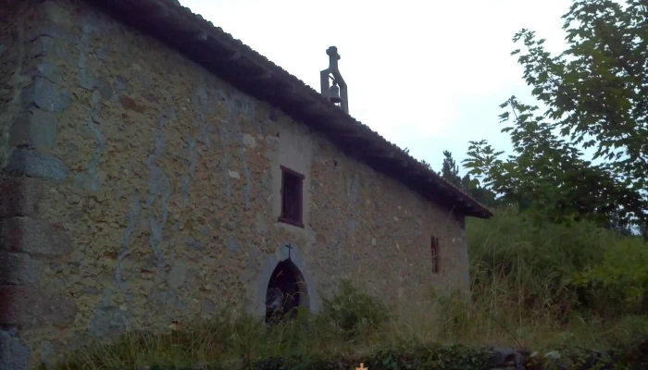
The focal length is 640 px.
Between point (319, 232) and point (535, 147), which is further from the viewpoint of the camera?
point (319, 232)

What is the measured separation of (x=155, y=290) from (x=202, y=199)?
4.04 feet

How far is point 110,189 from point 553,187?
15.0 feet

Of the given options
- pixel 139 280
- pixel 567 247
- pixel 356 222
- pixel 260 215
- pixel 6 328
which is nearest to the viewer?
pixel 6 328

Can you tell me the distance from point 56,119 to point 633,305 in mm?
7875

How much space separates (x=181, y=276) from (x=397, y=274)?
5.17 meters

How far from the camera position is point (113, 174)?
621cm

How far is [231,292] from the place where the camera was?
749cm

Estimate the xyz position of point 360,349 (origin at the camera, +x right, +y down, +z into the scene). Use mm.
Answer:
(344, 1545, 6020)

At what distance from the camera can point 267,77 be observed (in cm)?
782

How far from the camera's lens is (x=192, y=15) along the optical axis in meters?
6.54

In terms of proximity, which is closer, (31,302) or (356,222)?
(31,302)

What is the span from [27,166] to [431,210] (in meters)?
8.82

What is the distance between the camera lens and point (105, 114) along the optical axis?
624 centimetres

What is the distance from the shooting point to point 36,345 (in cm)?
529

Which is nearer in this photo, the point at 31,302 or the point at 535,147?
the point at 31,302

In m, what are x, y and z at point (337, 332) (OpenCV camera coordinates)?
(0.16, 1.72, 7.47)

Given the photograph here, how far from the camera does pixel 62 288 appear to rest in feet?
18.3

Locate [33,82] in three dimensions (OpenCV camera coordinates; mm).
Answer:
(-2564, -904, 5656)

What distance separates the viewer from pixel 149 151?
6.66m

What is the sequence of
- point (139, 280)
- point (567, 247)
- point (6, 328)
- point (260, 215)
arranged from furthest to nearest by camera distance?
1. point (567, 247)
2. point (260, 215)
3. point (139, 280)
4. point (6, 328)

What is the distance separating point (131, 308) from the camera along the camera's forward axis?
6.20m

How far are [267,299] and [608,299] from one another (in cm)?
576
